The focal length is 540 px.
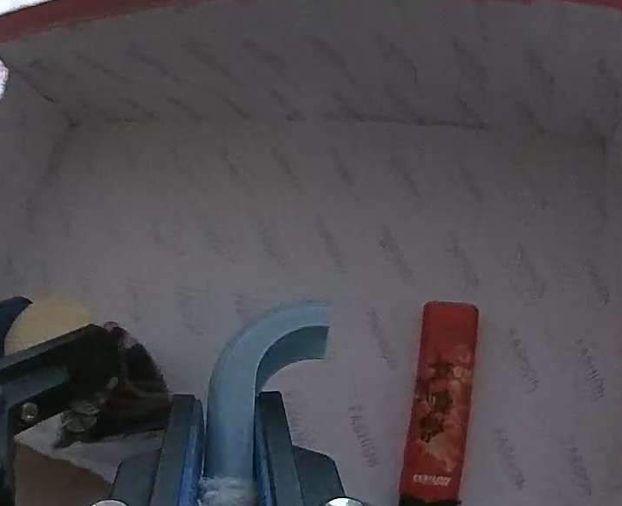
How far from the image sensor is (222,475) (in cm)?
9.9

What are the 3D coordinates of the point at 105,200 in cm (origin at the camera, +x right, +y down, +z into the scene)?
(-9.9, -2.6, 24.6)

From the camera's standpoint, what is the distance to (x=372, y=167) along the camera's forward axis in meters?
0.22

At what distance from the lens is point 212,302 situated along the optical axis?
0.21 metres

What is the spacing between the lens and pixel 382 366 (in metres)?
0.19

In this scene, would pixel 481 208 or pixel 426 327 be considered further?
pixel 481 208

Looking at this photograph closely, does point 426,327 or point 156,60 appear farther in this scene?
point 156,60

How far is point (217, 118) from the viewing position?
0.25m

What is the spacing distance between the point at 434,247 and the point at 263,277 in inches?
2.67

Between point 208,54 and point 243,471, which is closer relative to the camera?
point 243,471

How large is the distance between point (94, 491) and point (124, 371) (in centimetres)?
5.9

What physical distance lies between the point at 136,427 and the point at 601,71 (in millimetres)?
204

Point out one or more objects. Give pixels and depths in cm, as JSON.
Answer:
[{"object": "curved blue handle", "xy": [256, 367], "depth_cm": 11.8}, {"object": "red tube", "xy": [440, 411], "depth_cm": 16.8}]

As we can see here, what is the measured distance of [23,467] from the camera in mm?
192

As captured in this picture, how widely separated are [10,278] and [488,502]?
23.7 centimetres

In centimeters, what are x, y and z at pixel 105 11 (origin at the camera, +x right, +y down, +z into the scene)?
(-7.7, -9.6, 18.4)

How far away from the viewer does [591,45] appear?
15.2cm

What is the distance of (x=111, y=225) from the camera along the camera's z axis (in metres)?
0.24
